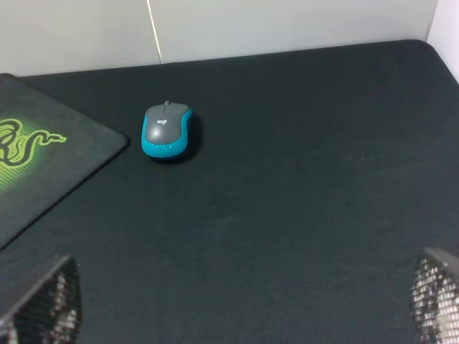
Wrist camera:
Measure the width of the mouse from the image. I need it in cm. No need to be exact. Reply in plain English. I'd put it at 5 cm.
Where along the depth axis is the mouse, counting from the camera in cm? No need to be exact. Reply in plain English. 50 cm or so.
